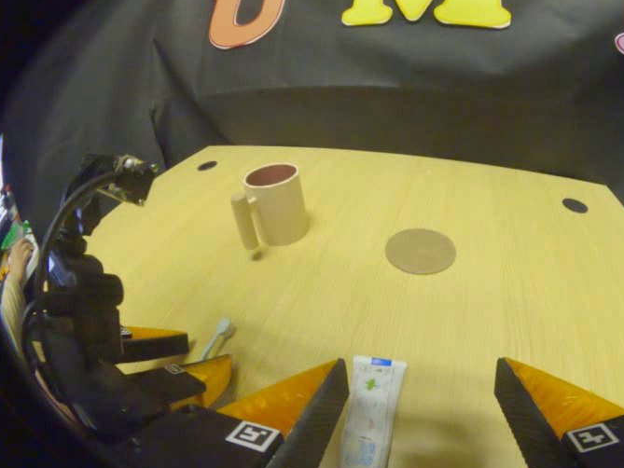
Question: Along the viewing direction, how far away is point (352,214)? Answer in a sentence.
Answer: It's 44.3 centimetres away.

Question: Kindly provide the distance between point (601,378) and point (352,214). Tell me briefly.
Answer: Around 40.0 centimetres, point to point.

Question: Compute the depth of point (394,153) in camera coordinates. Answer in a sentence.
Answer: It's about 63.2 centimetres away.

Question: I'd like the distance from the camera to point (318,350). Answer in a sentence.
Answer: It's about 26.6 centimetres away.

